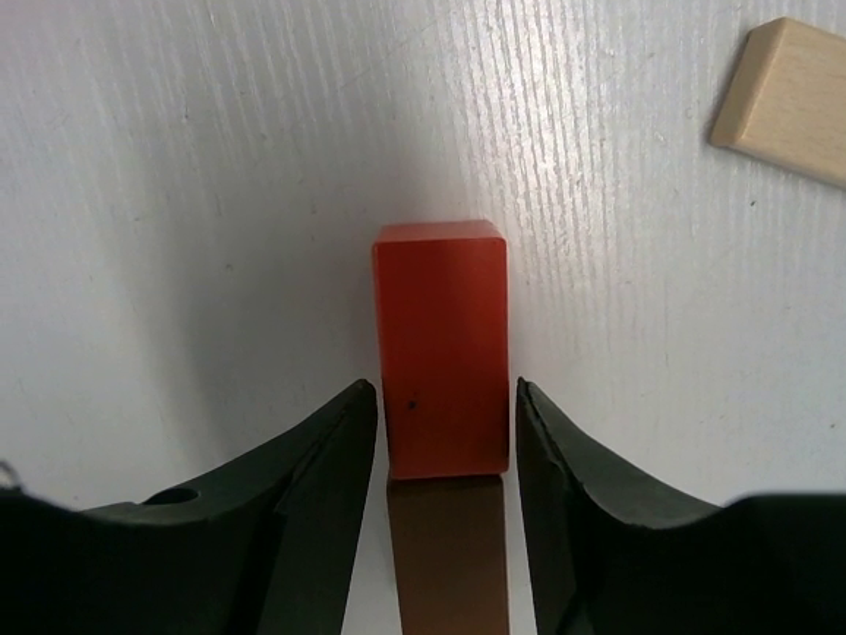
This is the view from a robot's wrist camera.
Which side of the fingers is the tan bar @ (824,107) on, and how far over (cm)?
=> right by 9.1 cm
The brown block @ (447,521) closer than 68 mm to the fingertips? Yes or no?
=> yes
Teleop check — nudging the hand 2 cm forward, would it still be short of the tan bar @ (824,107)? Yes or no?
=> yes
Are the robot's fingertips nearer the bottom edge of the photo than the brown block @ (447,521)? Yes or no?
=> no
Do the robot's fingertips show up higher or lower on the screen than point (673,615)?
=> higher
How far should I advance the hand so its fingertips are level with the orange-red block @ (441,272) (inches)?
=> 0.3 in
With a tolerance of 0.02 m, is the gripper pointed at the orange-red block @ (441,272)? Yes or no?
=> no
